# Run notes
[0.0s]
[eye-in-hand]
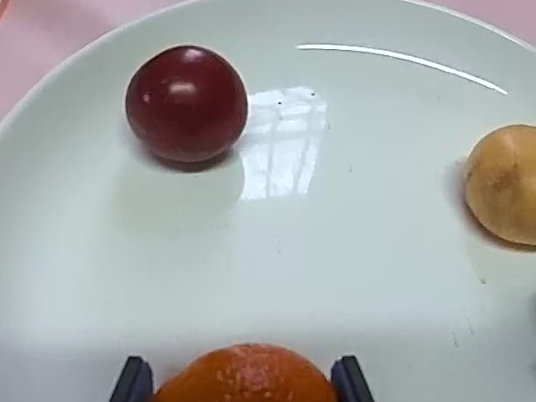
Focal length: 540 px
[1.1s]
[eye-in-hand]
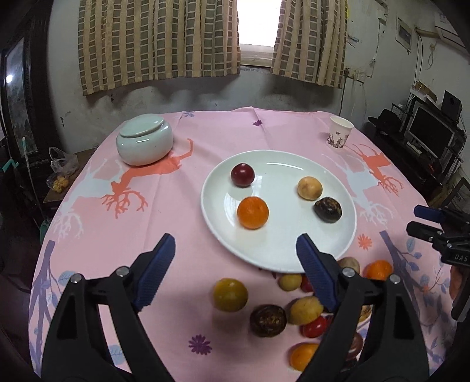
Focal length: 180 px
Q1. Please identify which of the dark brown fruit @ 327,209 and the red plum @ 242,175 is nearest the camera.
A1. The dark brown fruit

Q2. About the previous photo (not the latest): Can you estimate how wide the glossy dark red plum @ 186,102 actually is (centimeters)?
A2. Approx. 3.9 cm

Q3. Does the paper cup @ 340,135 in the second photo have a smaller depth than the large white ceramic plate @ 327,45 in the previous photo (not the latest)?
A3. No

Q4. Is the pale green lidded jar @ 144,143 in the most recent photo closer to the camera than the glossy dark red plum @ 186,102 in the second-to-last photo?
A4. No

